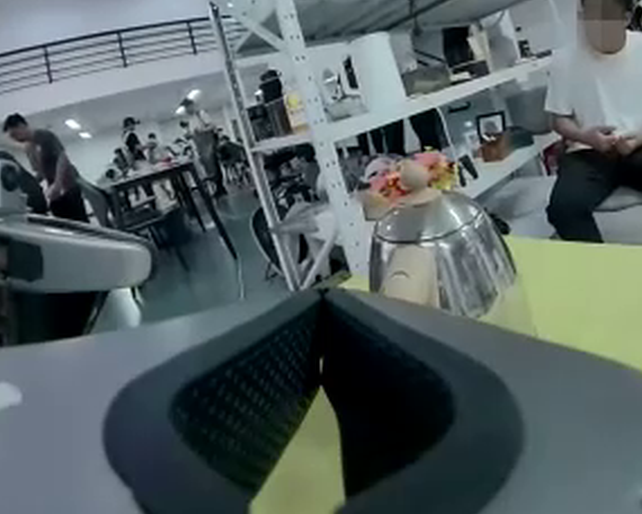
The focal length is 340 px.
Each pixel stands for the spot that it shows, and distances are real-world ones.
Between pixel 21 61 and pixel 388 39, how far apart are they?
694.8cm

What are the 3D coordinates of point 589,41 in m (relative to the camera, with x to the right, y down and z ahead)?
(1.092, -0.753, 0.948)

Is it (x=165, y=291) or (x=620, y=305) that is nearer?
(x=620, y=305)

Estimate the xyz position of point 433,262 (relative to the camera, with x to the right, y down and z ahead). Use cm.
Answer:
(8.6, 0.7, 26.4)

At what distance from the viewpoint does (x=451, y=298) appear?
0.269m

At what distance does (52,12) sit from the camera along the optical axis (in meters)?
4.110

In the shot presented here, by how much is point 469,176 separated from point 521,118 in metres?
0.806

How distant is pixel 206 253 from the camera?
2.707 m

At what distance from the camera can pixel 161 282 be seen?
2359mm

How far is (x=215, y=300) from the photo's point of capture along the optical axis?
1893mm

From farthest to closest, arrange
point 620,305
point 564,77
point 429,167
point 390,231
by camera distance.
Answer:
1. point 564,77
2. point 429,167
3. point 620,305
4. point 390,231

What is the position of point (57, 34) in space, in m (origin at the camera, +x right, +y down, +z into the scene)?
(-4.861, -3.488, 4.300)

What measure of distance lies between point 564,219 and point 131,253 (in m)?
1.313

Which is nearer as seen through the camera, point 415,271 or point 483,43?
point 415,271

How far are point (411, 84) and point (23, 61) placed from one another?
22.892 feet

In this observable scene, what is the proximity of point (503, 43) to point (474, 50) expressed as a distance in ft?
1.951

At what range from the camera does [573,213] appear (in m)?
1.050

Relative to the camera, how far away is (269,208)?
144.6cm

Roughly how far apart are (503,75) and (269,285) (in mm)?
1559

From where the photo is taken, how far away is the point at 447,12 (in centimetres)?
141.0

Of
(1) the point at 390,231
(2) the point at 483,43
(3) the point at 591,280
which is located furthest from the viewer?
(2) the point at 483,43

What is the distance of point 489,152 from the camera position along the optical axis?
1416mm

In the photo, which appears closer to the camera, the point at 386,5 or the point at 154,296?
the point at 386,5
